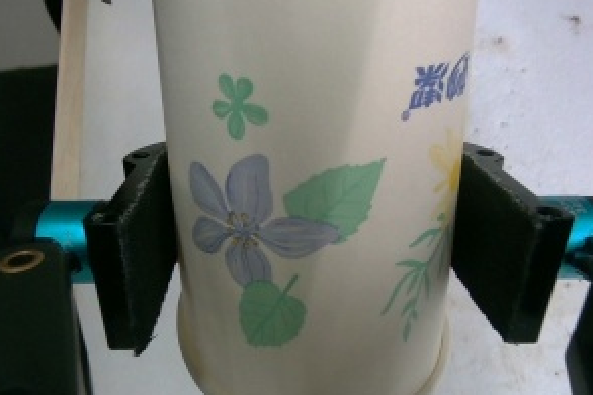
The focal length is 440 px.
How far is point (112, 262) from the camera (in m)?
0.08
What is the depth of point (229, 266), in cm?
8.5
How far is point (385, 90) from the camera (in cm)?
7.2
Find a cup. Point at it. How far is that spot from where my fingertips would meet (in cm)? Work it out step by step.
Where the fingertips would meet: pixel (307, 229), depth ≈ 11.2 cm
Cup: pixel (316, 41), depth ≈ 6.8 cm
Ahead = object depth - fingertip depth = 6.8 - 11.2 = -4.4 cm
Right of the fingertips ≈ -0.2 cm
Down from the fingertips ≈ -3.2 cm
Total distance = sqrt(ahead^2 + right^2 + down^2) = sqrt((-4.4)^2 + (-0.2)^2 + (-3.2)^2) = 5.4 cm
